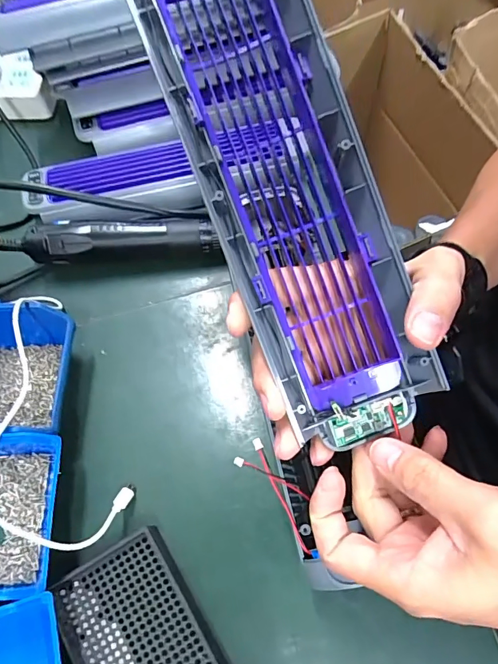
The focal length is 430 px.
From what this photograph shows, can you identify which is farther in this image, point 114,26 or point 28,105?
point 28,105

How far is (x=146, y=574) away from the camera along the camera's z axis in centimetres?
30.4

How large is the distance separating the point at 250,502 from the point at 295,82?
0.294m

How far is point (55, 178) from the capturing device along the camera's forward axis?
19.39 inches

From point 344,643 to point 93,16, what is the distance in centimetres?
59.9

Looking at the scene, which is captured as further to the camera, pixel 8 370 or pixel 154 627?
pixel 8 370

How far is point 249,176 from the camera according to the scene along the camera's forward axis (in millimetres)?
256

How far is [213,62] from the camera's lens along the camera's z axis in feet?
0.842

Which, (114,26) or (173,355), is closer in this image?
(173,355)

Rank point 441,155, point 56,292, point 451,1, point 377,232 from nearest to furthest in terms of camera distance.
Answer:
point 377,232 → point 56,292 → point 441,155 → point 451,1

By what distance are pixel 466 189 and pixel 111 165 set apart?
775mm

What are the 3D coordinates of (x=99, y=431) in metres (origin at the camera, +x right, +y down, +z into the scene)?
(-0.133, 0.093, 0.375)

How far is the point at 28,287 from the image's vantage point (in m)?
0.453

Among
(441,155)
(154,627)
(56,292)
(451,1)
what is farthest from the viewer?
(451,1)

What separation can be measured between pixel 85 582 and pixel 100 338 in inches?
8.47

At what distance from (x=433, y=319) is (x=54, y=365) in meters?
0.330

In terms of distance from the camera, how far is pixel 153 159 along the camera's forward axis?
1.613 ft

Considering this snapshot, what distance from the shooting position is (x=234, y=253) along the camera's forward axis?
0.771 ft

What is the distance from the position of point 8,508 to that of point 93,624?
0.379ft

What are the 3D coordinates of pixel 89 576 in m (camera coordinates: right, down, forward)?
(-0.124, 0.191, 0.306)

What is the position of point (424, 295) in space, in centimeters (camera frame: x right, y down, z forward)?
(8.7, -1.5, 21.5)

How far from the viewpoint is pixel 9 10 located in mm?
453

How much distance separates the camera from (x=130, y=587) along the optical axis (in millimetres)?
301
